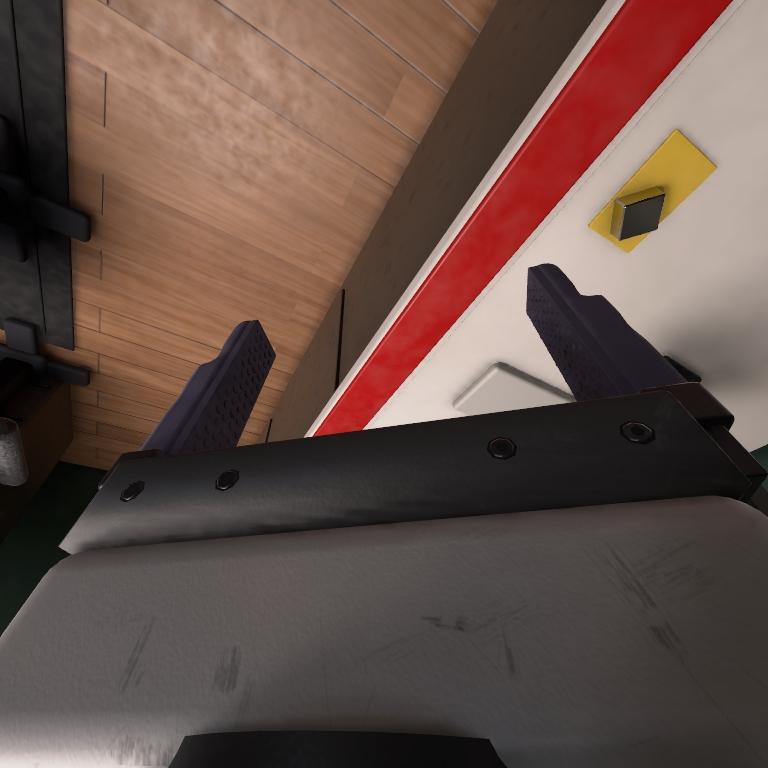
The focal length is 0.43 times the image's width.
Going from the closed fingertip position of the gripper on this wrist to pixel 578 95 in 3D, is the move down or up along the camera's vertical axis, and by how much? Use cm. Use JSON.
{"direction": "up", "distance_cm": 28.9}

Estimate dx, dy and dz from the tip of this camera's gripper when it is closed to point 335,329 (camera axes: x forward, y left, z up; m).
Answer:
(1.076, 0.170, 0.159)

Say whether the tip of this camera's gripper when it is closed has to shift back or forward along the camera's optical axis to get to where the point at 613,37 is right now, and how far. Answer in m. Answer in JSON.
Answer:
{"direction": "forward", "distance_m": 0.210}

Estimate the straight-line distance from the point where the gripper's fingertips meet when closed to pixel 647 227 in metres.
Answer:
0.518

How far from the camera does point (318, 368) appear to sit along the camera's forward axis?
4.125 feet

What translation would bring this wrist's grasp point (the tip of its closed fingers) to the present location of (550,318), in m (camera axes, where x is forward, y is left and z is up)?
(-0.034, -0.052, -0.008)

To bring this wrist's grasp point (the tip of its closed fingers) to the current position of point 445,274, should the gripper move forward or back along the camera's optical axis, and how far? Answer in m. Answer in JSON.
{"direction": "forward", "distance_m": 0.390}

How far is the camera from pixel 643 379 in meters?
0.080

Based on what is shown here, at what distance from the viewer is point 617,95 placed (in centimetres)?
39.3

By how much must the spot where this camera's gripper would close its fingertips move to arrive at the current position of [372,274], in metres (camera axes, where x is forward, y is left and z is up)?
(0.887, 0.036, 0.291)

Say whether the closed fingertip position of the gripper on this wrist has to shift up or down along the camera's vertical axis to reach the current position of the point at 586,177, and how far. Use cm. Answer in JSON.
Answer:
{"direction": "up", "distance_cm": 23.8}

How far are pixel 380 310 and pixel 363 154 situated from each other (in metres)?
0.593

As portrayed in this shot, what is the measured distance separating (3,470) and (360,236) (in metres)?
1.631

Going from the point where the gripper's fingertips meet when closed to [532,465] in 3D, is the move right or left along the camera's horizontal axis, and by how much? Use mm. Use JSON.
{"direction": "right", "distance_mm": 21}

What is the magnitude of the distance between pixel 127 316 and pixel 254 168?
0.859 m

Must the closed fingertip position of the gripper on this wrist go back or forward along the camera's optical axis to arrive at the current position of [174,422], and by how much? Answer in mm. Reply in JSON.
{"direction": "back", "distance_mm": 44}

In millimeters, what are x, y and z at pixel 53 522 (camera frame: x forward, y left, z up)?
(2018, 1878, -787)

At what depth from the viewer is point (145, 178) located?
1128 mm

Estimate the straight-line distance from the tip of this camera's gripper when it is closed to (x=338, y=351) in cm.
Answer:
91.7

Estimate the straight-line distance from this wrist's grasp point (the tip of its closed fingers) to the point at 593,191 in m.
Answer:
0.486
